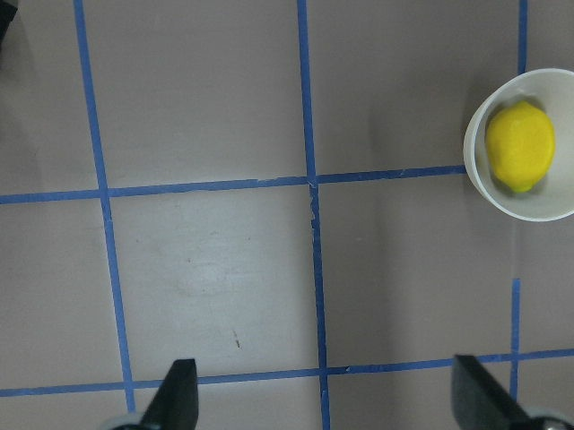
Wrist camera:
- Between the surface at 445,304 and the surface at 134,47, what's the distance (inches)? Format: JSON
- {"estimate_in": 18.2}
- Estimate the distance that separates the surface at 307,22 and the surface at 138,241. (Unit: inches) Format: JSON
- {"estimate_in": 12.2}
- Report the depth value at the surface at 268,80. (Unit: inches) Format: JSON
- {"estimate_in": 18.0}
- How much is the distance from the surface at 268,80 to the surface at 515,274 (inches)? Format: JSON
- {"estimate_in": 14.6}
- please estimate depth for the surface at 134,47
(Unit: inches) Format: JSON
- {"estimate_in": 17.7}
- Quick one: depth of the surface at 450,287 (inches)? Format: JSON
- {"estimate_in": 19.7}
